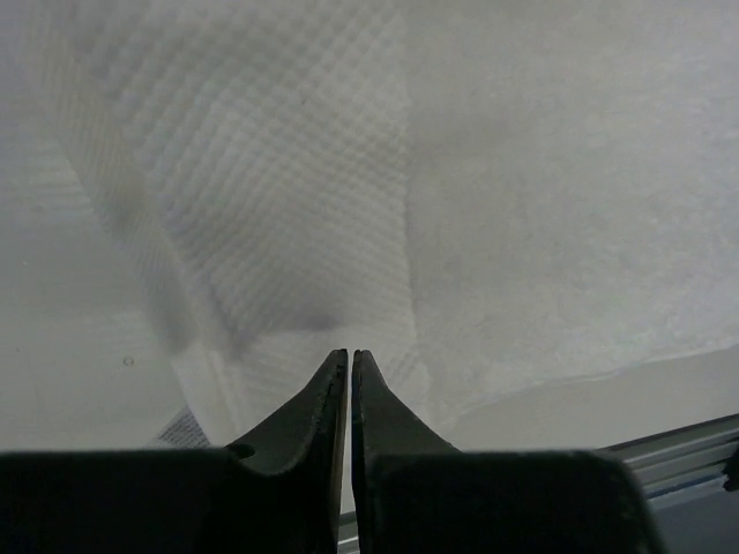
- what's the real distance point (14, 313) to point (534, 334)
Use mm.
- 221 millimeters
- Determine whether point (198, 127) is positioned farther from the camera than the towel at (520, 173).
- nope
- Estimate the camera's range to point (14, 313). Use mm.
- 155 millimeters
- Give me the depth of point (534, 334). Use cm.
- 23.1 centimeters
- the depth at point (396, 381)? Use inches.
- 8.8 inches
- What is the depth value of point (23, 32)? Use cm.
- 11.6 centimeters
